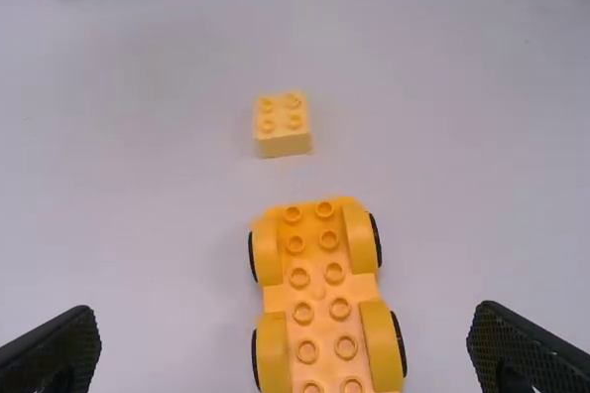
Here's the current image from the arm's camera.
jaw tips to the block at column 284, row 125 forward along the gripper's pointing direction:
6.0 inches
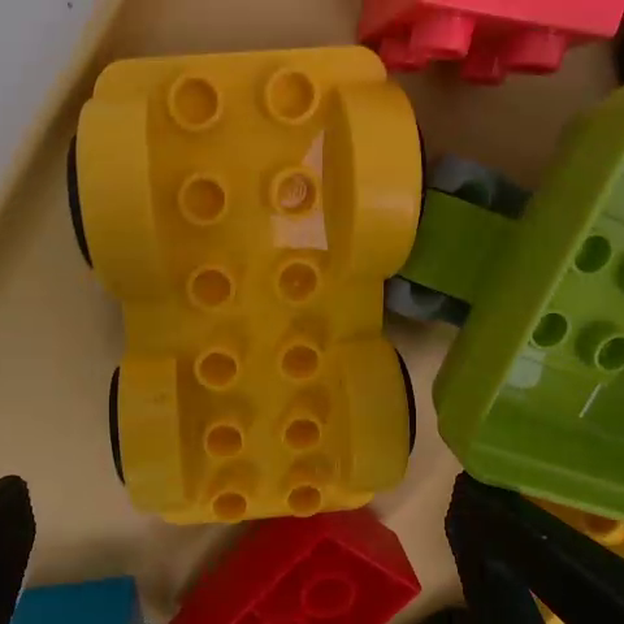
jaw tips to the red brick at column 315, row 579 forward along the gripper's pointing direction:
0.5 inches
